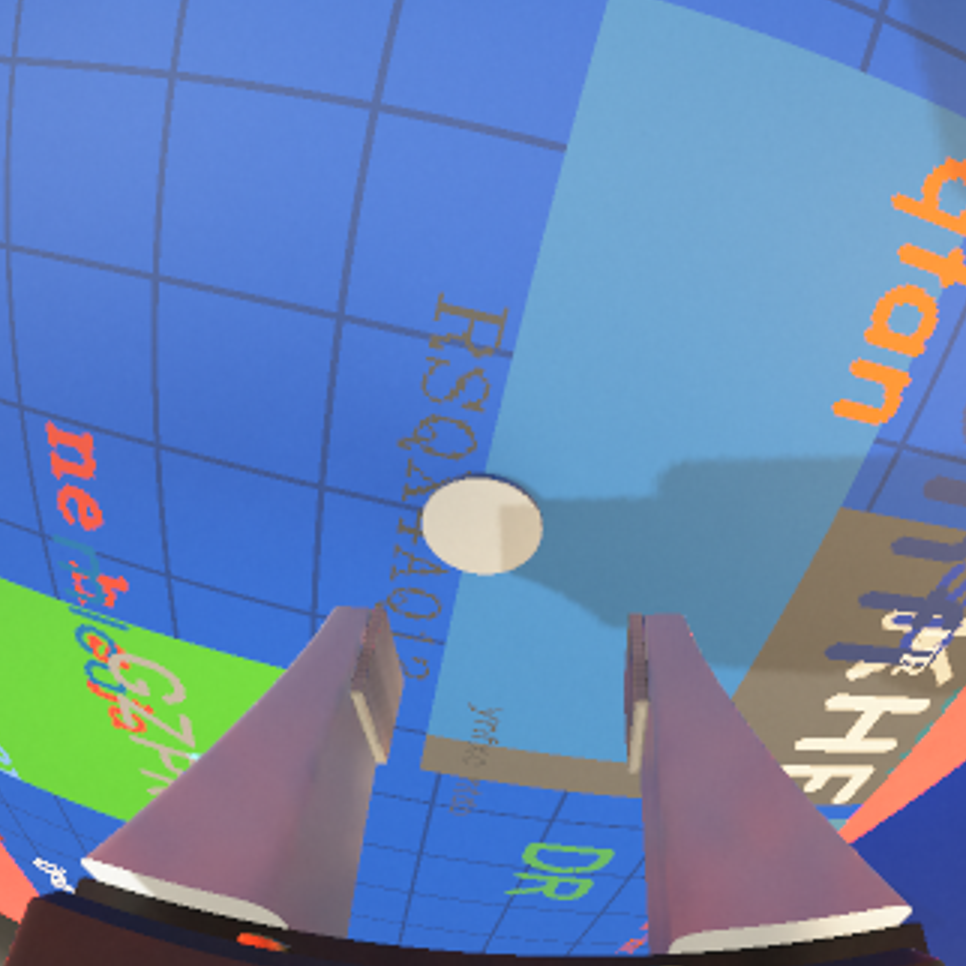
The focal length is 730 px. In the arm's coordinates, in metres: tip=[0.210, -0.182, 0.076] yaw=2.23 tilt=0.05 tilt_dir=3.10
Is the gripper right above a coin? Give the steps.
Coin: pixel (481, 523)
Spot straight below the gripper: (516, 530)
Gap right in the picture ≈ -0.006 m
Gap up in the picture ≈ 0.002 m
Picture right, in the arm's axes = (cos(yaw), sin(yaw)) = (cos(2.23), sin(2.23)) = (-0.612, 0.790)
Picture up, in the arm's axes = (-sin(yaw), cos(yaw)) = (-0.790, -0.612)
Move = gap right × picture right + gap up × picture up = -0.006 × (-0.612, 0.790) + 0.002 × (-0.790, -0.612) = (0.002, -0.006) m
New position = tip + move = (0.210, -0.182) + (0.002, -0.006) = (0.212, -0.188) m
Distance to move = √(0.002² + (-0.006)²) = 0.006 m
Lined up (within 0.02 m)? 0.006 < 0.02, so yes
